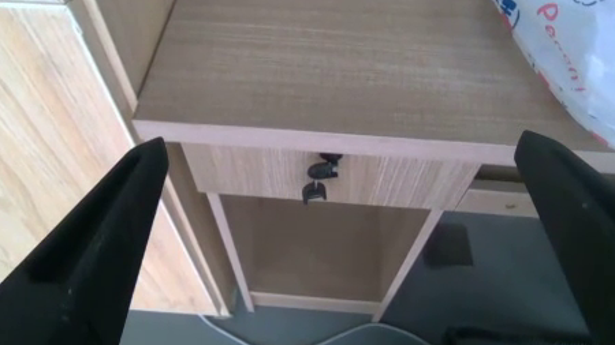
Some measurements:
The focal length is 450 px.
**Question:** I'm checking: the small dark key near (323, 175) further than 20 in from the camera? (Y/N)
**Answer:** N.

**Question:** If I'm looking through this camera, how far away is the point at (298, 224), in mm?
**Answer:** Maybe 965 mm.

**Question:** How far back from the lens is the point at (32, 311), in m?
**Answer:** It's 0.073 m away.

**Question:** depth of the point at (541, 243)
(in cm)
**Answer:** That's 110.5 cm.

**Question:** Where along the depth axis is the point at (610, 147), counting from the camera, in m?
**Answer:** Maybe 0.377 m.

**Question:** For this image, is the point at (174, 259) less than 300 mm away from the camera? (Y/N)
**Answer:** N.

